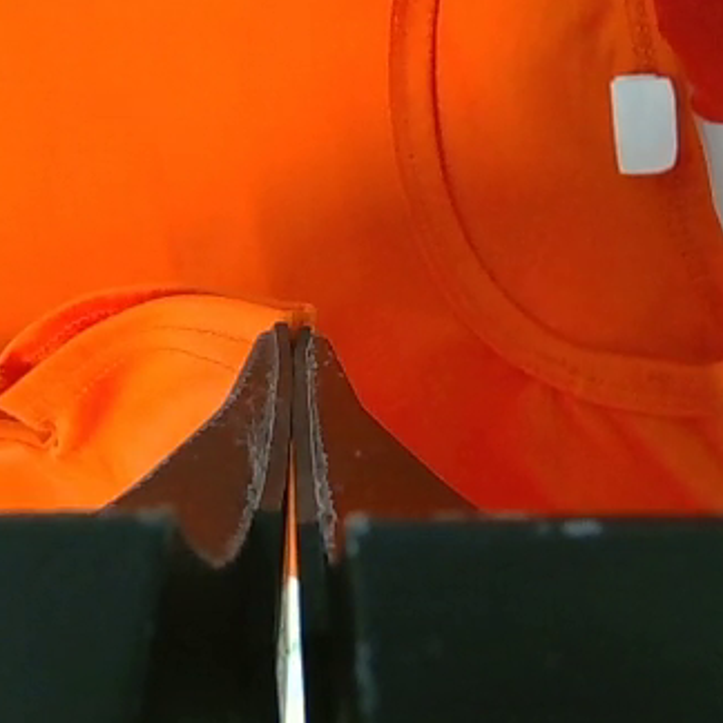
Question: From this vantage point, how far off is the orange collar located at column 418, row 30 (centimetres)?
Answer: 26.9 centimetres

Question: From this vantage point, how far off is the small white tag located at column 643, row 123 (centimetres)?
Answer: 23.3 centimetres

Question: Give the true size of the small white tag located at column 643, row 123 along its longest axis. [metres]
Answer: 0.027 metres

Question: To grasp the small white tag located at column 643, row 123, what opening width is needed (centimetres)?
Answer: 1.6 centimetres

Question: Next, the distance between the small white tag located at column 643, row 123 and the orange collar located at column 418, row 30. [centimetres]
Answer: 7.4 centimetres

